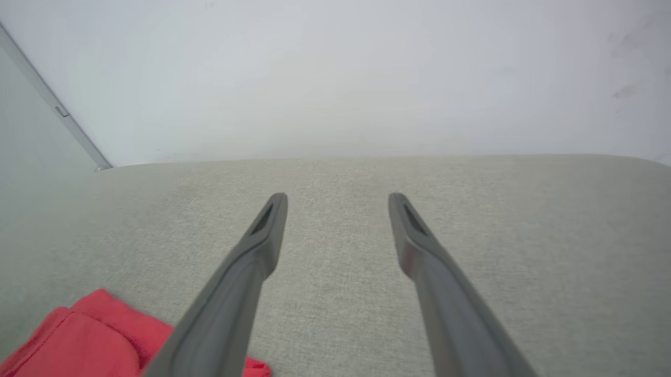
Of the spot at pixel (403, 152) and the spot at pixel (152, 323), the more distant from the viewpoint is the spot at pixel (403, 152).
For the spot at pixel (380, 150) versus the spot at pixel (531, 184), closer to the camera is the spot at pixel (531, 184).
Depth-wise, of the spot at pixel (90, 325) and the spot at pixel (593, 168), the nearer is the spot at pixel (90, 325).
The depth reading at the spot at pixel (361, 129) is 583 mm.
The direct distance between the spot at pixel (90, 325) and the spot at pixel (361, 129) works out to 526 mm.
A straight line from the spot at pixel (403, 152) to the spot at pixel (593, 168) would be 336 mm long.
